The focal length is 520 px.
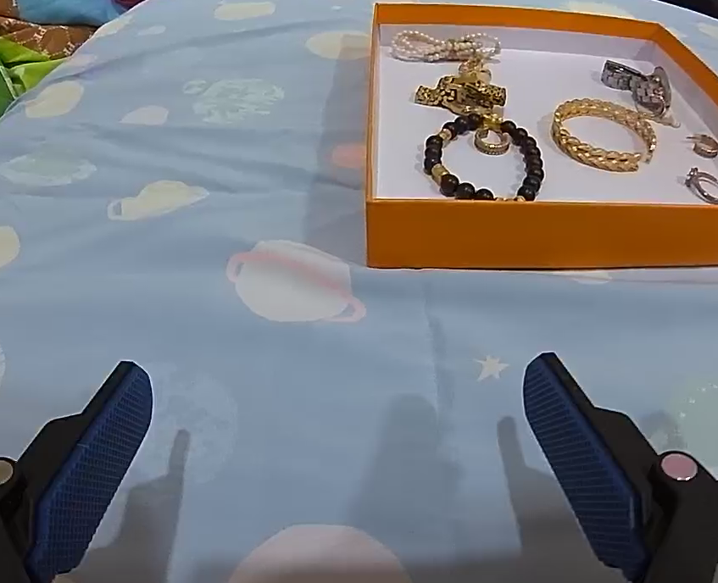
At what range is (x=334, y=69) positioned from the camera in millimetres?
292

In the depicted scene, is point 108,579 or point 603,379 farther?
point 603,379

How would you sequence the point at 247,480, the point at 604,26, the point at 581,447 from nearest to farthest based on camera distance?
the point at 581,447 → the point at 247,480 → the point at 604,26

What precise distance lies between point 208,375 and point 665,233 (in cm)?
16.7

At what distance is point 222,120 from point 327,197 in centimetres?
8.9

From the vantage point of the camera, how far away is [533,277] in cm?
18.2

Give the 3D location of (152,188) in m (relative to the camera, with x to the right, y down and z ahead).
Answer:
(-0.095, -0.045, 0.222)

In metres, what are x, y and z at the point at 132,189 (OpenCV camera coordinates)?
(-0.105, -0.045, 0.222)

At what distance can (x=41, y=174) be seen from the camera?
23.2 cm

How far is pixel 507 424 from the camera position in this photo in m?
0.147

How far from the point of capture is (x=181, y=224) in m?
0.205

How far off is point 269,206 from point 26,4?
481 mm

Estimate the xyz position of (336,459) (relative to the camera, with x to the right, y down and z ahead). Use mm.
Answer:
(-6, 48, 142)

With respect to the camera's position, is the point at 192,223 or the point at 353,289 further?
the point at 192,223

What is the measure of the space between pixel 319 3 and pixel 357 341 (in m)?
0.322

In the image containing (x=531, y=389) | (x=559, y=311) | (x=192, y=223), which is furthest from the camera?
(x=192, y=223)

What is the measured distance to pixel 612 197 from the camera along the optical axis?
210 millimetres

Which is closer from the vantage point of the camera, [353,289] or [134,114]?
[353,289]

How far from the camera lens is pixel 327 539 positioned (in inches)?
5.00

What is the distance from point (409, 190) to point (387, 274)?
48 millimetres

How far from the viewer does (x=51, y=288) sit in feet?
0.596

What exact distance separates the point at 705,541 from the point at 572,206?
0.126 metres

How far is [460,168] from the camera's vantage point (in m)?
0.225
